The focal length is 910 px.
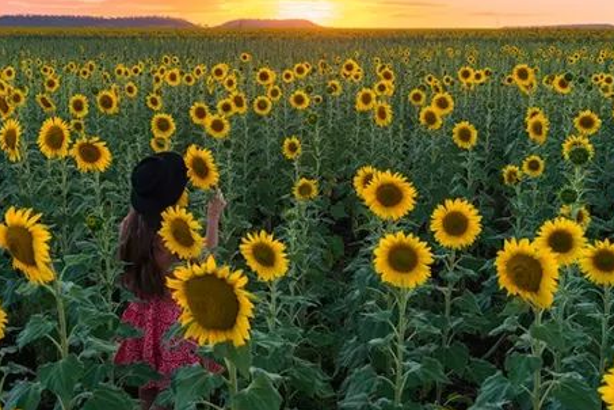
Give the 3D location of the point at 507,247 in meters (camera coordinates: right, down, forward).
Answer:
(1.05, 0.23, 5.05)

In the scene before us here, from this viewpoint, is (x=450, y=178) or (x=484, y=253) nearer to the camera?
(x=484, y=253)

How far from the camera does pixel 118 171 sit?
34.7ft

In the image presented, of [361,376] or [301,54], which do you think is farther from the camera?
[301,54]

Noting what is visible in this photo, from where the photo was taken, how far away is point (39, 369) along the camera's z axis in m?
3.92

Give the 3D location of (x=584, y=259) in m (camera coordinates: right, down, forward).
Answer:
(1.59, 0.32, 5.55)

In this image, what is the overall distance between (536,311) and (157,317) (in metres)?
2.31

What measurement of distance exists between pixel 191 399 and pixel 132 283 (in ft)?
9.03

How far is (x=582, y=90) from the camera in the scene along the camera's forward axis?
18375mm

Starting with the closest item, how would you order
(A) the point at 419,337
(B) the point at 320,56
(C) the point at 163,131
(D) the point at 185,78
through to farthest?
(A) the point at 419,337 → (C) the point at 163,131 → (D) the point at 185,78 → (B) the point at 320,56

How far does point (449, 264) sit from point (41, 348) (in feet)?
10.00

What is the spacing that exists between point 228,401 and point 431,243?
6.29 meters

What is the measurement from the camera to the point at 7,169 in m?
10.7

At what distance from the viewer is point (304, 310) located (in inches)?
301

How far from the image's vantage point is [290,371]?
5.09m

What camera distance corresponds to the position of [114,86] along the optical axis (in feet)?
55.8

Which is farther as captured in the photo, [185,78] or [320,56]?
[320,56]

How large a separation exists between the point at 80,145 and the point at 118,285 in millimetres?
2521

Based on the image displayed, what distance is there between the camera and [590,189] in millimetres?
12100

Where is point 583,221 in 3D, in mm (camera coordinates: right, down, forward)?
(1842, 114, 6478)

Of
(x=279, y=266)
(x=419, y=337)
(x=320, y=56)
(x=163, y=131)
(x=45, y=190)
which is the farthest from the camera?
(x=320, y=56)

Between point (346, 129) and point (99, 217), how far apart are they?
36.6 ft

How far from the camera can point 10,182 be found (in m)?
9.87
